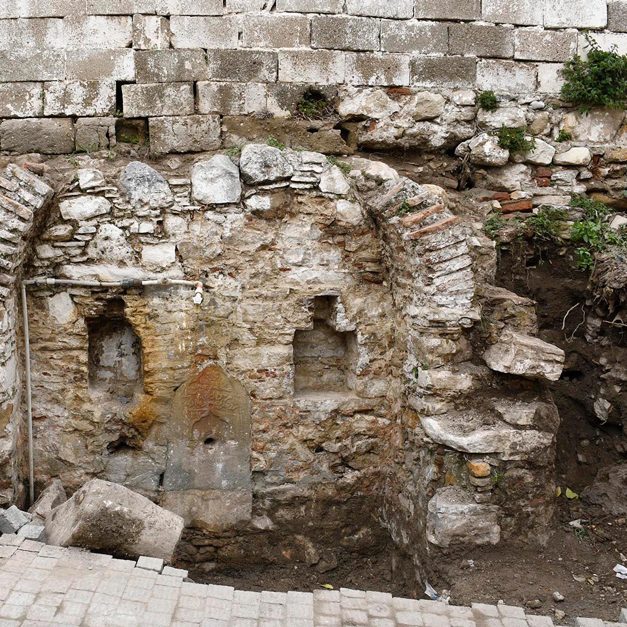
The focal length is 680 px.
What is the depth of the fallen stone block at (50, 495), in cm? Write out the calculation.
Edge pixels: (59, 479), (28, 511)
True size ≈ 33.4 cm
Size in pixels = √((59 - 28)² + (511 - 479)²) = 45 px
Distance = focal length × true size / size in pixels = 680 × 33.4 / 45 = 504.7 cm
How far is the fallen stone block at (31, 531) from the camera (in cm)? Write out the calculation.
Edge pixels: (17, 531), (44, 531)
True size ≈ 17.7 cm
Size in pixels = 44 - 17 = 27 px
Distance = focal length × true size / size in pixels = 680 × 17.7 / 27 = 445.8 cm
